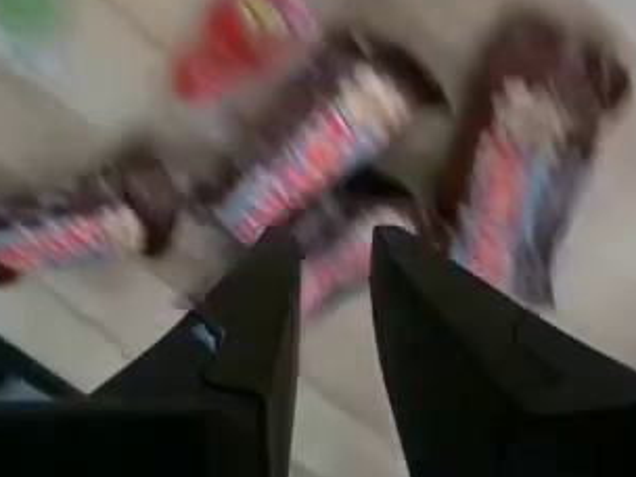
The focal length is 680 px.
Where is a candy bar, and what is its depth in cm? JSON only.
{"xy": [547, 95], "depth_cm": 16.6}
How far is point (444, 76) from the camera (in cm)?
19.0
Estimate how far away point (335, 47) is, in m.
0.17
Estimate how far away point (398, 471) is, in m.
0.29
